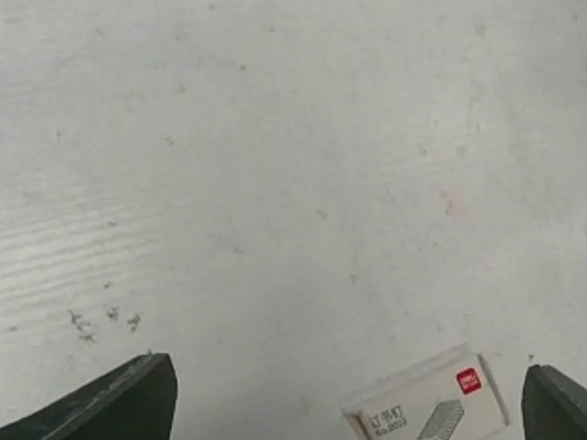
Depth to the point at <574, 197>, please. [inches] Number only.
12.3
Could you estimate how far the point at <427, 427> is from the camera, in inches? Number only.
10.2
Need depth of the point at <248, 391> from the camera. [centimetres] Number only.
26.4
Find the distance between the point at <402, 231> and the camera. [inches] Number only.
11.4
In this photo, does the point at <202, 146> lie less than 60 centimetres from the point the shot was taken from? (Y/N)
Y
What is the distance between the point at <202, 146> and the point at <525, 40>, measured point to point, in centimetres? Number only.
14.9
